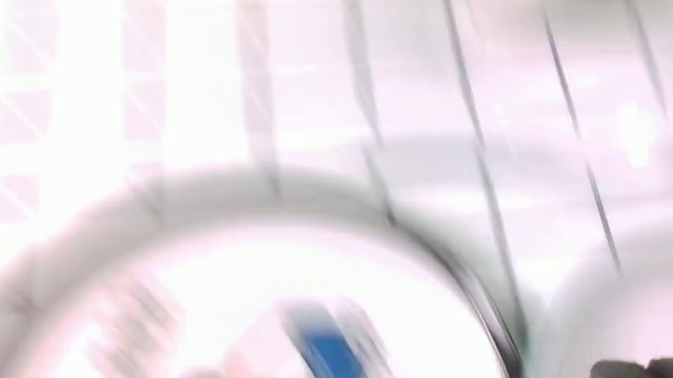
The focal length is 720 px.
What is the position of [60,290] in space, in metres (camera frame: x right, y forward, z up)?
(-0.094, 0.250, -0.035)

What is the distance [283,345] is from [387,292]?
0.042 m

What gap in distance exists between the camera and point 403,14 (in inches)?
12.80

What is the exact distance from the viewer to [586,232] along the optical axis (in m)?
0.290

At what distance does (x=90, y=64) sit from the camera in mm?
297

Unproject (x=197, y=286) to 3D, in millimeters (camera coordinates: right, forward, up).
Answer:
(-49, 256, -35)

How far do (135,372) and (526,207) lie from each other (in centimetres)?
16.3

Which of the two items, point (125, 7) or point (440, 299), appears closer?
point (440, 299)

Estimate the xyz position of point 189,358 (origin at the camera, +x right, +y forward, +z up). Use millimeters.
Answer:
(-50, 247, -58)

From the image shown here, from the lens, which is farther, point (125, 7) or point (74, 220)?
point (125, 7)

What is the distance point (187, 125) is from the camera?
11.41 inches

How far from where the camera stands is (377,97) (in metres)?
0.305

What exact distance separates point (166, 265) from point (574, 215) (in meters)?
0.163

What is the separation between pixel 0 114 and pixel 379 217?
150mm

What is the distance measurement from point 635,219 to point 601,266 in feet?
0.092

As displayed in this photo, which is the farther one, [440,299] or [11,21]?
[11,21]

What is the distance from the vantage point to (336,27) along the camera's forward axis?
1.044ft

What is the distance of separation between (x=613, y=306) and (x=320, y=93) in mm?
147

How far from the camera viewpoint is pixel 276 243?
0.264 metres

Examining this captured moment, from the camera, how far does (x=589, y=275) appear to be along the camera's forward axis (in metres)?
0.282

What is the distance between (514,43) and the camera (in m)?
0.325
